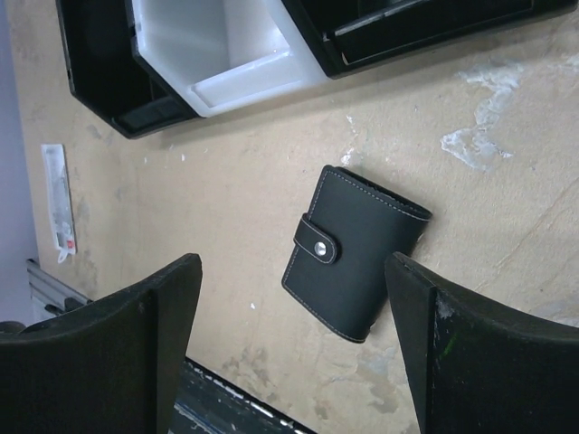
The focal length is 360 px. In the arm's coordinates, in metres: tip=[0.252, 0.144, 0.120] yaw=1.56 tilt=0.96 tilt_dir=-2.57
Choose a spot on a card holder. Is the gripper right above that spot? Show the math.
Card holder: at (356, 221)
Where the gripper would land: (382, 231)
Error right in the picture: about -0.017 m
Error up in the picture: about 0.005 m
Picture right, in the arm's axes = (cos(yaw), sin(yaw)) = (cos(1.56), sin(1.56)) = (0.011, 1.000)
Picture up, in the arm's axes = (-sin(yaw), cos(yaw)) = (-1.000, 0.011)
Move = error right * picture right + error up * picture up = -0.017 * (0.011, 1.000) + 0.005 * (-1.000, 0.011) = (-0.005, -0.017) m
Target = tip + move = (0.252, 0.144) + (-0.005, -0.017) = (0.247, 0.127) m
Distance to move = sqrt((-0.005)^2 + (-0.017)^2) = 0.018 m
Lined up (within 0.02 m)? 0.018 < 0.02, so yes
